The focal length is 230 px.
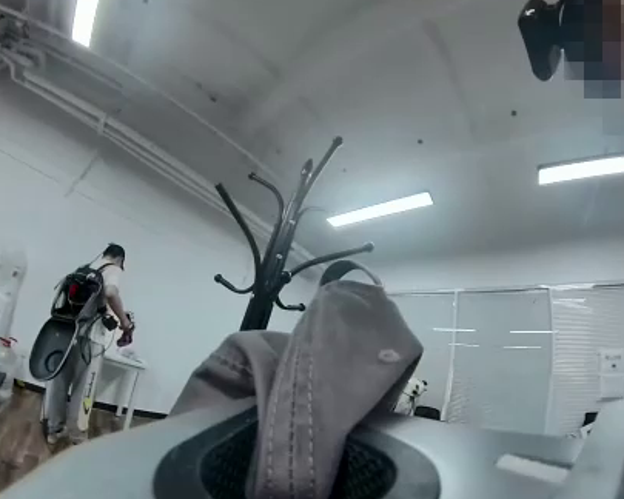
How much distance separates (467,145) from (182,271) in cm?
393.2

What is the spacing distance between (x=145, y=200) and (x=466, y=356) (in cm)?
440.6

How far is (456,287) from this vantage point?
9.667ft

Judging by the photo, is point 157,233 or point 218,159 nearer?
point 157,233

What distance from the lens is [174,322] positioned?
2.538 m

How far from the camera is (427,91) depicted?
220.6cm

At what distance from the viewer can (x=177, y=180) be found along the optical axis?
2591 mm

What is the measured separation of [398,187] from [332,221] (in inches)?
51.87

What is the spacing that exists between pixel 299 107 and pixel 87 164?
2.682 meters

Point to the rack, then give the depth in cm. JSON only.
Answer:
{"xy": [271, 261], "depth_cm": 51.7}

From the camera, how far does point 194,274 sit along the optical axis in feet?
9.446

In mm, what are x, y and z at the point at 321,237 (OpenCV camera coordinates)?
(179, -226, 4497)

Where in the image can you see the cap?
(328, 382)

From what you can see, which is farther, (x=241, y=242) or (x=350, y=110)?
(x=241, y=242)

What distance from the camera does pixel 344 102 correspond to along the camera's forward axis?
258.0cm

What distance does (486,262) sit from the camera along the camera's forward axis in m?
2.883

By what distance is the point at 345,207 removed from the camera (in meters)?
4.198

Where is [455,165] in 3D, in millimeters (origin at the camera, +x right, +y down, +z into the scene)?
(1901, -1145, 2850)

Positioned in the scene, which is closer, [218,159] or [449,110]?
[449,110]
